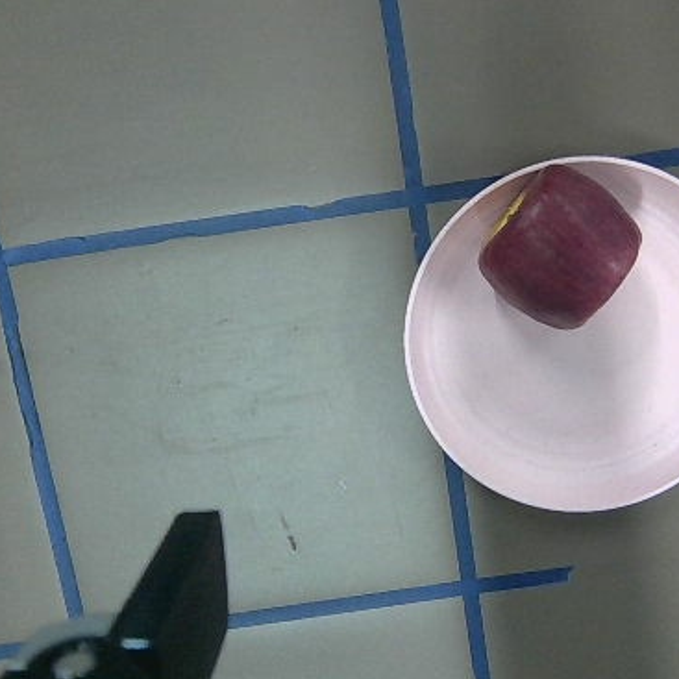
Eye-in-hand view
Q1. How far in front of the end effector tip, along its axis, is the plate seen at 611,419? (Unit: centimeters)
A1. 32.9cm in the pointing direction.

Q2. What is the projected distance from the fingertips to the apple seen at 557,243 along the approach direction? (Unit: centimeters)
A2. That'd be 26.1cm.

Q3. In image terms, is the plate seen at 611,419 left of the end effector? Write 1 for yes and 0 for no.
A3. 0

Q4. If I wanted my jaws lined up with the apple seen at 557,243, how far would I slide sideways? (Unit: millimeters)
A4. From here, 47mm right.

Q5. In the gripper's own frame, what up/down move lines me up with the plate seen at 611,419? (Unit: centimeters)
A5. You'd move 8.7cm down.

